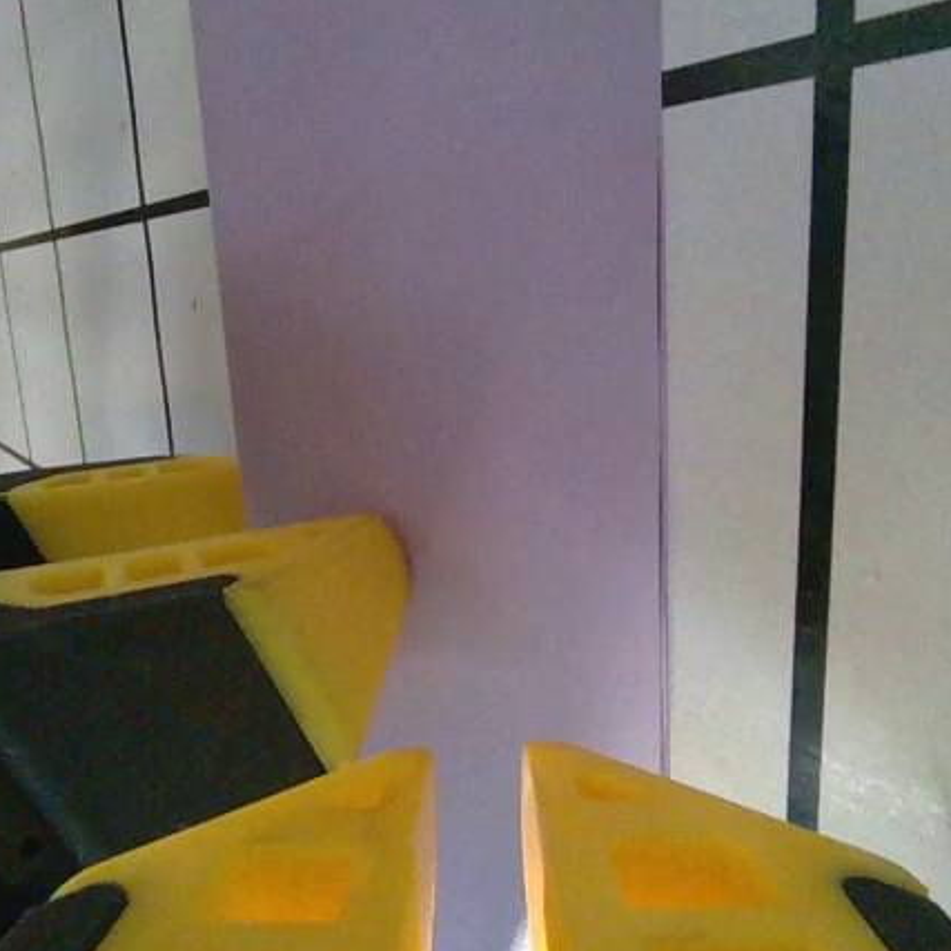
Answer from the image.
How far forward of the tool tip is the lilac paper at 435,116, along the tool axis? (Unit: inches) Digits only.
2.9
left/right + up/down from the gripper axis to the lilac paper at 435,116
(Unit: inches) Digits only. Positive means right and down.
(-0.2, -2.4)
